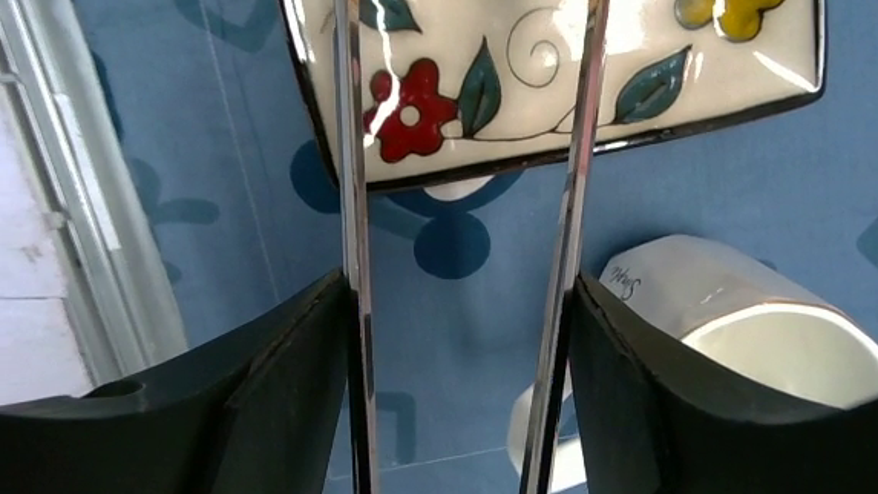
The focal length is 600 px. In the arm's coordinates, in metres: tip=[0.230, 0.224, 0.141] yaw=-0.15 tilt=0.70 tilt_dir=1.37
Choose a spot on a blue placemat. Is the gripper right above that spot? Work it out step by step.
Blue placemat: at (848, 191)
Spot straight below the gripper: (461, 199)
Gap right in the image ≈ 0.177 m
Gap up in the image ≈ 0.005 m
Image right, in the arm's axes = (cos(yaw), sin(yaw)) = (cos(-0.15), sin(-0.15)) = (0.989, -0.149)
Image up, in the arm's axes = (-sin(yaw), cos(yaw)) = (0.149, 0.989)
Move = gap right × image right + gap up × image up = 0.177 × (0.989, -0.149) + 0.005 × (0.149, 0.989) = (0.176, -0.021) m
New position = tip + move = (0.230, 0.224) + (0.176, -0.021) = (0.406, 0.203) m
Distance to move = √(0.176² + (-0.021)²) = 0.177 m
Lined up (within 0.02 m)? 0.177 ≥ 0.02, so no
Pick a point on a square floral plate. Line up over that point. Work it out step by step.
Square floral plate: at (471, 48)
Spot straight below the gripper: (461, 199)
Gap right in the image ≈ 0.003 m
Gap up in the image ≈ 0.065 m
Image right, in the arm's axes = (cos(yaw), sin(yaw)) = (cos(-0.15), sin(-0.15)) = (0.989, -0.149)
Image up, in the arm's axes = (-sin(yaw), cos(yaw)) = (0.149, 0.989)
Move = gap right × image right + gap up × image up = 0.003 × (0.989, -0.149) + 0.065 × (0.149, 0.989) = (0.013, 0.064) m
New position = tip + move = (0.230, 0.224) + (0.013, 0.064) = (0.243, 0.288) m
Distance to move = √(0.013² + 0.064²) = 0.065 m
Lined up already (within 0.02 m)? 0.065 ≥ 0.02, so no
